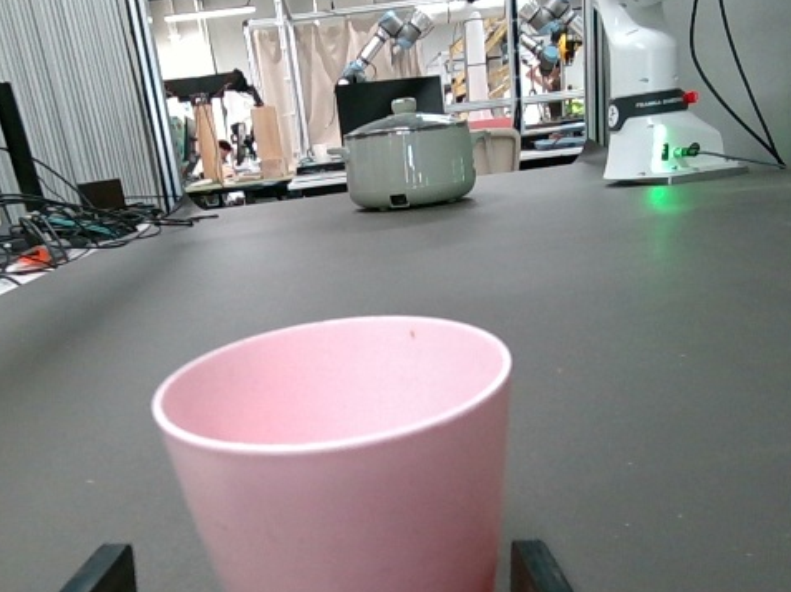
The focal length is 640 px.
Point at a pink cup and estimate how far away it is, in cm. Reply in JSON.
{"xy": [339, 445], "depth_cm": 10.2}
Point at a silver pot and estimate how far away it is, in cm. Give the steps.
Pixel: (408, 158)
Opposite edges: (345, 160), (471, 144)
Apparent span = sqrt((471 - 345)^2 + (160 - 144)^2) = 127 px
True span ≈ 23.5 cm
Depth = focal length * true span / apparent span = 640 * 23.5 / 127 = 118.4 cm
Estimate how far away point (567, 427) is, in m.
0.275
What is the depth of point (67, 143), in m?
2.754
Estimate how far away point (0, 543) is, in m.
0.240
